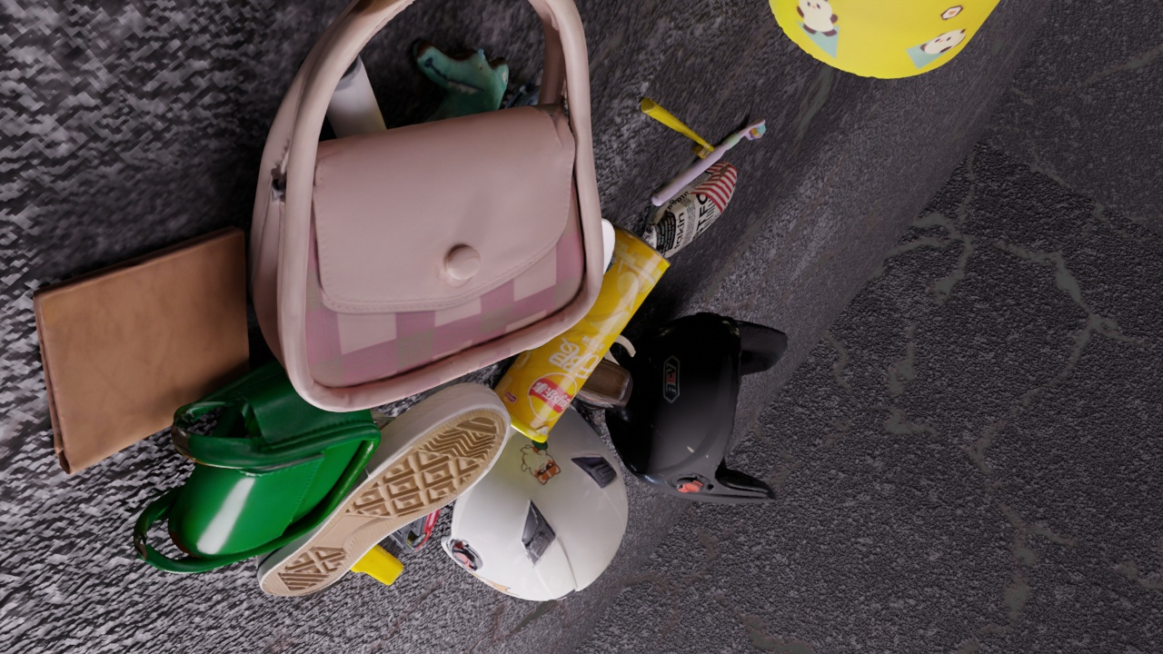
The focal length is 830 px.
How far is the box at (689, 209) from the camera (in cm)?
89.7
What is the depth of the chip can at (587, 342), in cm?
79.9
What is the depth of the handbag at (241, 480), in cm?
48.5
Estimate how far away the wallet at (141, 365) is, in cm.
41.5
